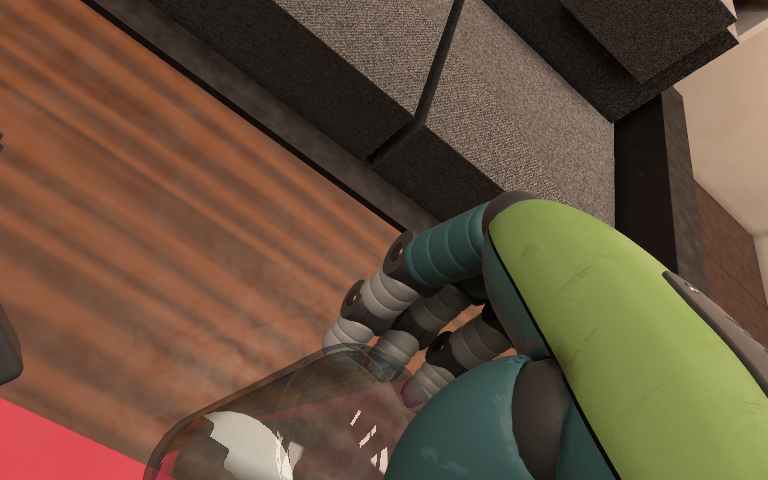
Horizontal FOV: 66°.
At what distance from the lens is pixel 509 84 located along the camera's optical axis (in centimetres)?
159.9

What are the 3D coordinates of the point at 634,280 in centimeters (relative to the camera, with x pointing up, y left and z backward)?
(-0.7, -4.3, -10.1)

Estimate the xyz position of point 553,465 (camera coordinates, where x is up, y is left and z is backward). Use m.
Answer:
(-0.035, -0.026, -0.091)

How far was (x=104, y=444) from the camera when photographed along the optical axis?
0.583 m

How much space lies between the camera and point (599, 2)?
157.8 cm

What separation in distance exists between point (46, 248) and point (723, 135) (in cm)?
323.6

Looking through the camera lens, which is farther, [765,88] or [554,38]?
[765,88]

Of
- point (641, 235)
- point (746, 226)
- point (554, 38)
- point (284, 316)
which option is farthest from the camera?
point (746, 226)

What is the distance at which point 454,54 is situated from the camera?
4.879 ft

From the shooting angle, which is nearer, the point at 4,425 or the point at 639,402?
the point at 639,402

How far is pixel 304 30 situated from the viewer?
1.183m

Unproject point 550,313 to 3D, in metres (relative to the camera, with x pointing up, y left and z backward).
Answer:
(-0.013, -0.029, -0.102)

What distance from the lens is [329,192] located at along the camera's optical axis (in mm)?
906

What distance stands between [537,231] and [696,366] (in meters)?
0.044

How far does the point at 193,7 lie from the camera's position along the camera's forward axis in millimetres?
1206

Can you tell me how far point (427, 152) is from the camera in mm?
1340

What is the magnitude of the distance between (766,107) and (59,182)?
317.6 centimetres

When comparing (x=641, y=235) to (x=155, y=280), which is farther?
(x=641, y=235)

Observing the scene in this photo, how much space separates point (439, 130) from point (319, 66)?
0.963 ft

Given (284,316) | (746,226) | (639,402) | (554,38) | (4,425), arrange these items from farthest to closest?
(746,226) > (554,38) > (284,316) > (4,425) > (639,402)

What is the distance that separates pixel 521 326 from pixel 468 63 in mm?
1490

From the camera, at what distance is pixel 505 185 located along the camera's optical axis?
138.1 cm
